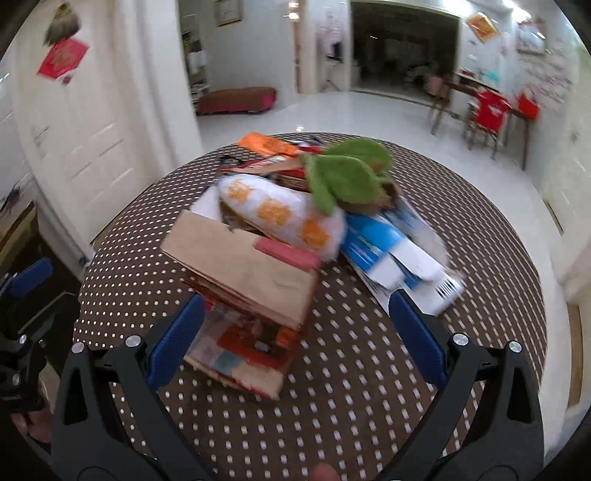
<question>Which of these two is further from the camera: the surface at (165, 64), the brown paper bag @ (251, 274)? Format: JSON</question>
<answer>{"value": "surface at (165, 64)"}</answer>
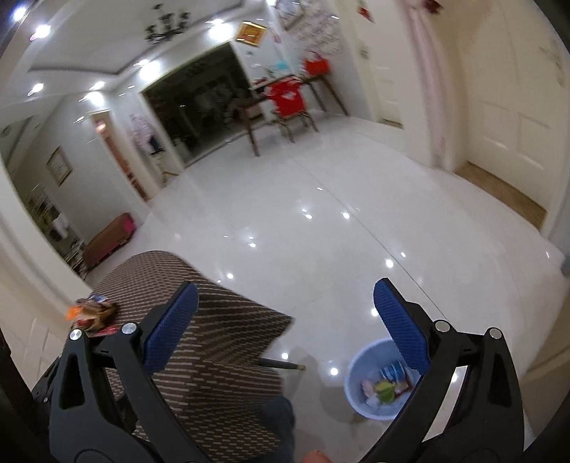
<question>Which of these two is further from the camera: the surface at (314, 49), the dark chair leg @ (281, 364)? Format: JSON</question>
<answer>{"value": "surface at (314, 49)"}</answer>
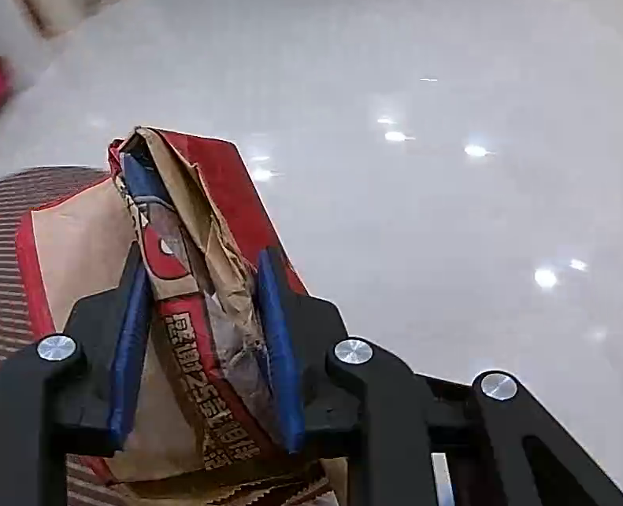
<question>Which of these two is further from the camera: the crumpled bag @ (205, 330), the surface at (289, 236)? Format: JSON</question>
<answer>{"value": "surface at (289, 236)"}</answer>
